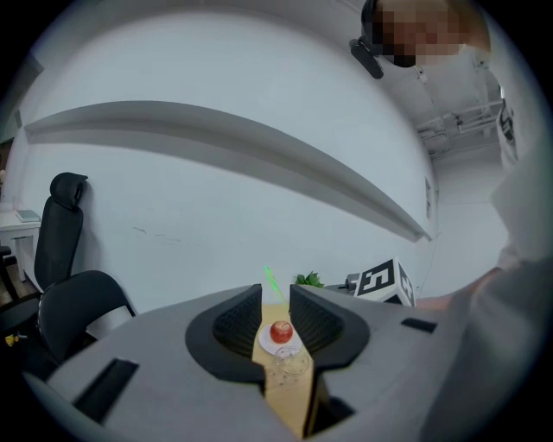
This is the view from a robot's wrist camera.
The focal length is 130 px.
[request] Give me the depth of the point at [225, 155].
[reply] Approx. 536 millimeters
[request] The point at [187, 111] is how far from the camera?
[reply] Approx. 364 millimeters
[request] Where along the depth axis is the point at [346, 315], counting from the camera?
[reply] Approx. 56 millimeters
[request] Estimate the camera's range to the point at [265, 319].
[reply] Approx. 498 millimeters
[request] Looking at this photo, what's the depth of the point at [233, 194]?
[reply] Approx. 555 millimeters
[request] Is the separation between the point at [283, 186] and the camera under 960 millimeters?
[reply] Yes
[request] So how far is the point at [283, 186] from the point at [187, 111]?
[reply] Approx. 541 millimeters
